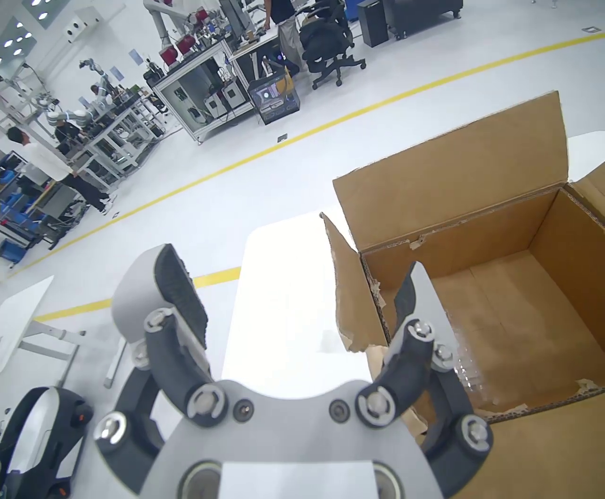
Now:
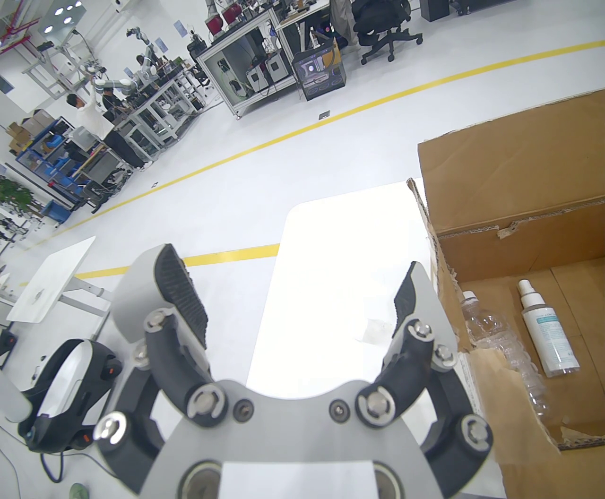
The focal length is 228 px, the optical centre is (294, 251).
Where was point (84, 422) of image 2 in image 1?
[58, 475]
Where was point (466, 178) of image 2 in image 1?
[375, 204]
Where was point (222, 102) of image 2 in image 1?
[182, 129]
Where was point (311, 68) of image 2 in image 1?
[266, 95]
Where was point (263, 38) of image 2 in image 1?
[219, 67]
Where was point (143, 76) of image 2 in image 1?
[98, 107]
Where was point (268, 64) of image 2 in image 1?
[225, 91]
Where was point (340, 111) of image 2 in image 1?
[296, 133]
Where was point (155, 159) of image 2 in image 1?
[115, 188]
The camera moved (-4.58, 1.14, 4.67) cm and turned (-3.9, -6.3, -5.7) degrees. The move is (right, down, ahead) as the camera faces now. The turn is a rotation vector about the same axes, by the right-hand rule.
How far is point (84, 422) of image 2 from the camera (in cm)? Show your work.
Match in image 1: (58, 475)
Lens distortion: too large to triangulate
Estimated depth ~ 129.3 cm
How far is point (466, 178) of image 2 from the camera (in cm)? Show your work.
Match in image 1: (375, 204)
Lens distortion: too large to triangulate
Estimated depth ~ 26.4 cm
